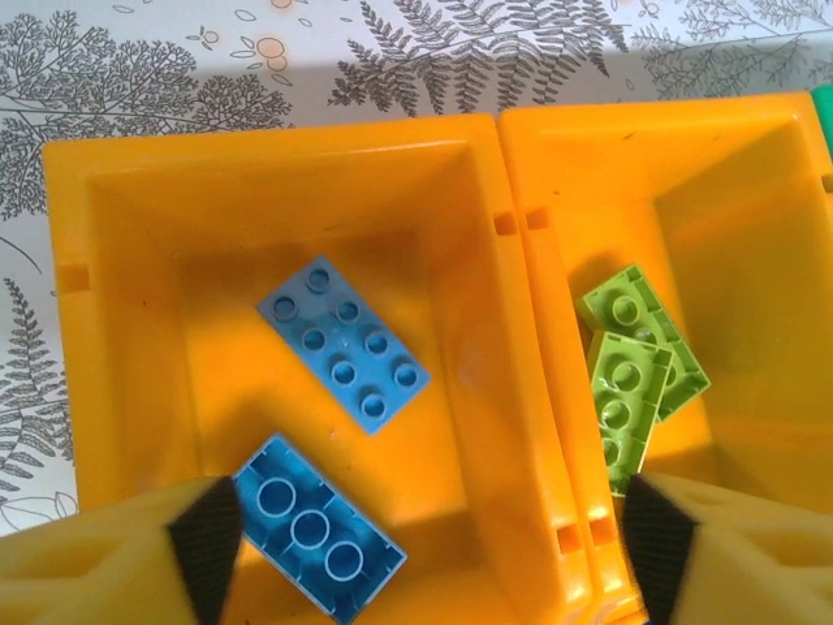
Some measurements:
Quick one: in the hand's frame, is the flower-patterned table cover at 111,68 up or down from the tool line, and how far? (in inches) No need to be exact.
up 3 in
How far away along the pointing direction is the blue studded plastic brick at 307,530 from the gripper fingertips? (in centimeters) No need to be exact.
approx. 5 cm
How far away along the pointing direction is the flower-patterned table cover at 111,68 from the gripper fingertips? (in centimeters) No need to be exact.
approx. 16 cm
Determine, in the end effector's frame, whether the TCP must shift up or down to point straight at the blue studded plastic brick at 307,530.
down
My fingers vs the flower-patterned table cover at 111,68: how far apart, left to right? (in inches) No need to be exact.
left 5 in
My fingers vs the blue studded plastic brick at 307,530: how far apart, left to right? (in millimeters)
left 41 mm
